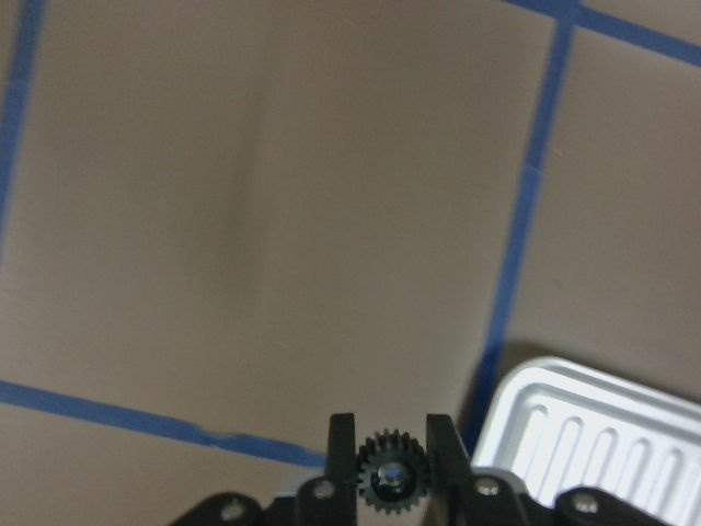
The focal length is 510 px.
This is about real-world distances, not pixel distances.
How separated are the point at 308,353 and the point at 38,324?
0.407ft

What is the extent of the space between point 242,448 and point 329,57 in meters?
0.19

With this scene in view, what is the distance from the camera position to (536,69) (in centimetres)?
24.7

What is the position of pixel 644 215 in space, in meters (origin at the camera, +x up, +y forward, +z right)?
(0.024, 0.258, 0.148)

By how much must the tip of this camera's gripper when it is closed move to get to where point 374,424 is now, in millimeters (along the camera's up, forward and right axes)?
(-22, 92, -1)

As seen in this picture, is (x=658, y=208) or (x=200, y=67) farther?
(x=658, y=208)

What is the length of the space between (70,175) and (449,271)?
0.596 feet

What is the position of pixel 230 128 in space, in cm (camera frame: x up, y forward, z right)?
(6.2, 23.5, -5.6)

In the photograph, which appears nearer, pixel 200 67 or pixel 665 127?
pixel 200 67

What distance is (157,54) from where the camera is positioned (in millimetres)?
230

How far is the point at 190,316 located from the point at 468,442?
0.495 feet

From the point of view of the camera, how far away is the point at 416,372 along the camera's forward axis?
25.2 centimetres

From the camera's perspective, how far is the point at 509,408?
0.836ft

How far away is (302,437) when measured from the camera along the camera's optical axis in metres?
0.25

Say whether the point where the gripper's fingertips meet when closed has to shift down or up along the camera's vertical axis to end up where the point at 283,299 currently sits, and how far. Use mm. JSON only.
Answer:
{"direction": "up", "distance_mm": 40}

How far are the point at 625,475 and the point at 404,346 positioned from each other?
137 mm

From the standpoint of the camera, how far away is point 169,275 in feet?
0.78

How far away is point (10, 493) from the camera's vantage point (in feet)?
0.78

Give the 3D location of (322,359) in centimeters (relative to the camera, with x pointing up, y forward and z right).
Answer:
(-4.7, 24.7, -1.5)

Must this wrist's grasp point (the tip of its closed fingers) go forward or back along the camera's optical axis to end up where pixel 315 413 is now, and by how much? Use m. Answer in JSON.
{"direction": "forward", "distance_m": 0.089}

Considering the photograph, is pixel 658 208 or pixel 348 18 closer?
pixel 348 18

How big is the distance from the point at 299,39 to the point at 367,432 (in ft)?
0.62

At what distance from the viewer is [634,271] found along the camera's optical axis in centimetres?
26.0

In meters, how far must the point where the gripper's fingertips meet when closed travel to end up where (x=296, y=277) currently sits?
0.10

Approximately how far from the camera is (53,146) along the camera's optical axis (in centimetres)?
22.8
